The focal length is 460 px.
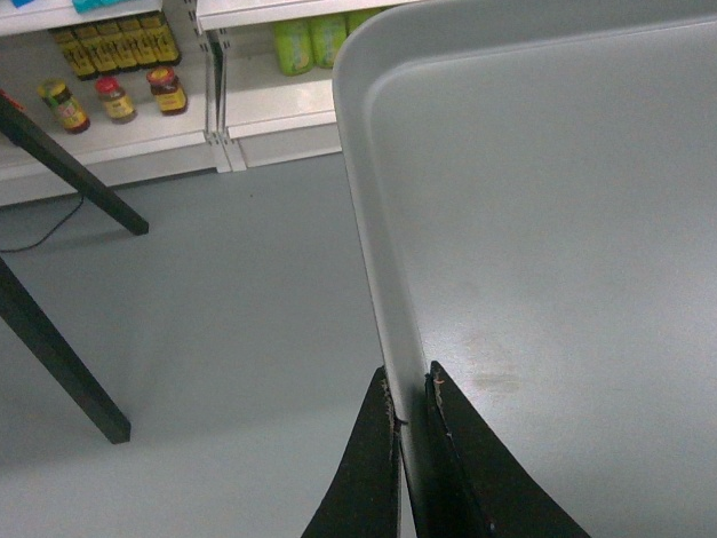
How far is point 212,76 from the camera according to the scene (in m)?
1.379

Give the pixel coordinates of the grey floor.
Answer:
(218, 314)

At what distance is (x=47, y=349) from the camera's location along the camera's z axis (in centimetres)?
78.1

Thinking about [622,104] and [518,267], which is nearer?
[518,267]

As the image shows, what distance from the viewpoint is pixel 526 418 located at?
9.8cm

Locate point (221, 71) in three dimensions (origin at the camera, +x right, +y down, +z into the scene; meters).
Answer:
(-0.423, -0.608, 1.434)

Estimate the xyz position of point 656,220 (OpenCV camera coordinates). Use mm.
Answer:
(79, -13, 120)

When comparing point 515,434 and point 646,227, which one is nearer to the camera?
point 515,434

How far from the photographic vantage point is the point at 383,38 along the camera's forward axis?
0.147 meters

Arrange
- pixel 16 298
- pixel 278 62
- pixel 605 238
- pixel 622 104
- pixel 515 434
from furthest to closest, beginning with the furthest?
pixel 278 62 → pixel 16 298 → pixel 622 104 → pixel 605 238 → pixel 515 434

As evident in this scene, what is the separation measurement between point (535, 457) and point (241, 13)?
119.3 centimetres

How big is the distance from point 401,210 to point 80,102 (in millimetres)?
1532

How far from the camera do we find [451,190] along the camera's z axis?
0.129m

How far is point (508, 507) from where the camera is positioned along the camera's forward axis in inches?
2.43

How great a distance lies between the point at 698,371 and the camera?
10.0 cm

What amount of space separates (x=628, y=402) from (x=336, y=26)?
4.426 ft

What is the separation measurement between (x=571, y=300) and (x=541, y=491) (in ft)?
0.189

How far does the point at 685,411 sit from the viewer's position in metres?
0.096
